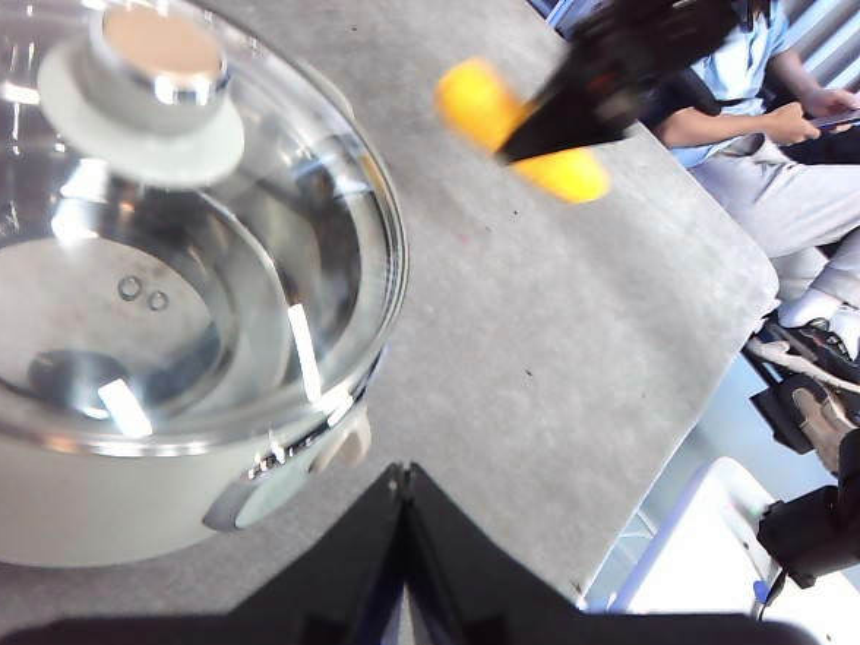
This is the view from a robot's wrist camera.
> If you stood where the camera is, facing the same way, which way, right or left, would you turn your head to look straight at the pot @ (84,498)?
Left.
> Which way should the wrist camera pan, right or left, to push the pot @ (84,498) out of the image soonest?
Right.
